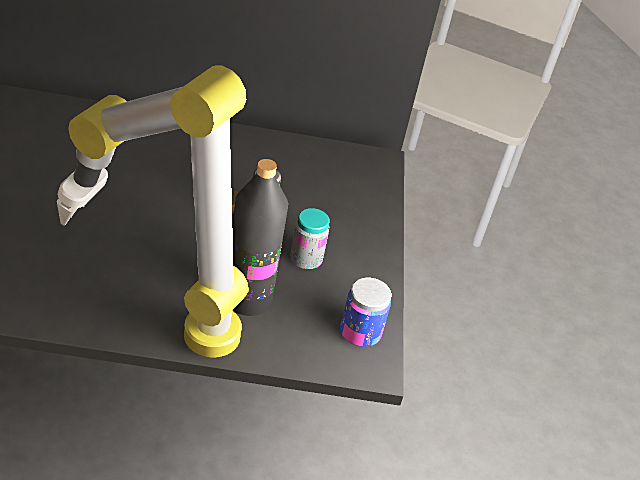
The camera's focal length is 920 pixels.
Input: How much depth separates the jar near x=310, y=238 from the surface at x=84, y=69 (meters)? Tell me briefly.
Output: 0.44 metres, approximately.
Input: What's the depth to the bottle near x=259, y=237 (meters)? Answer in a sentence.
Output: It's roughly 1.52 metres from the lens.
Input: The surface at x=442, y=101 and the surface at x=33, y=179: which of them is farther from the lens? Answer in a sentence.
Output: The surface at x=442, y=101 sits farther back.
